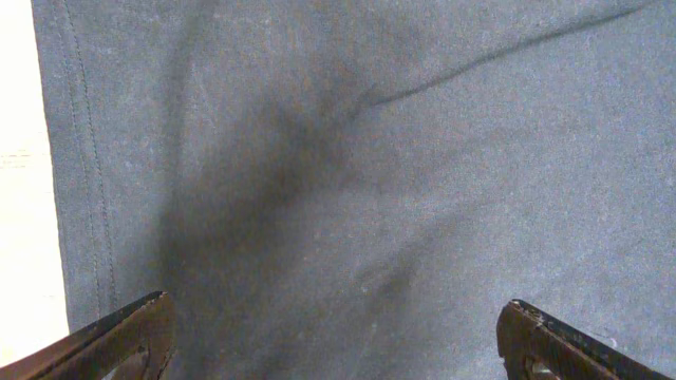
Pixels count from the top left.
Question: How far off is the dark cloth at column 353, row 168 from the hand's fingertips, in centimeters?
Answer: Looks like 8.1 cm.

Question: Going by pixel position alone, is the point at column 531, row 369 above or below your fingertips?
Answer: In the 2D image, the point at column 531, row 369 is below the fingertips.

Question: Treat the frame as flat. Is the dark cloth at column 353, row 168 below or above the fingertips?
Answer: In the frame, the dark cloth at column 353, row 168 is above the fingertips.

